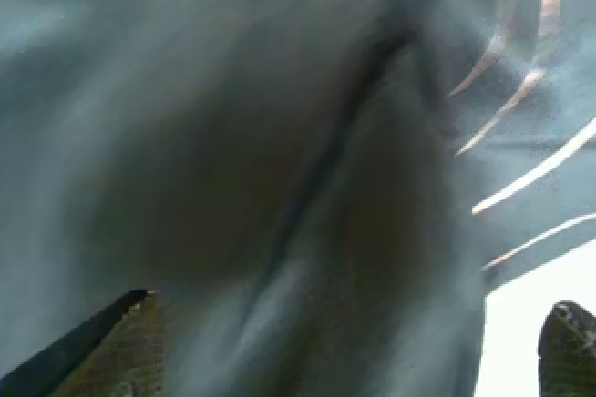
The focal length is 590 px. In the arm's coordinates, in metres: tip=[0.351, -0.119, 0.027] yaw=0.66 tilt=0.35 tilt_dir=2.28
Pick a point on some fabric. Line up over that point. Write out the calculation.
Fabric: at (279, 48)
Spot straight below the gripper: (356, 251)
Gap right in the image ≈ -0.017 m
Gap up in the image ≈ 0.043 m
Image right, in the arm's axes = (cos(yaw), sin(yaw)) = (cos(0.66), sin(0.66)) = (0.790, 0.613)
Image up, in the arm's axes = (-sin(yaw), cos(yaw)) = (-0.613, 0.790)
Move = gap right * image right + gap up * image up = -0.017 * (0.790, 0.613) + 0.043 * (-0.613, 0.790) = (-0.040, 0.024) m
Target = tip + move = (0.351, -0.119) + (-0.040, 0.024) = (0.311, -0.095) m
Distance to move = sqrt((-0.040)^2 + 0.024^2) = 0.047 m
Lined up to begin with (within 0.02 m)? 0.047 >= 0.02, so no
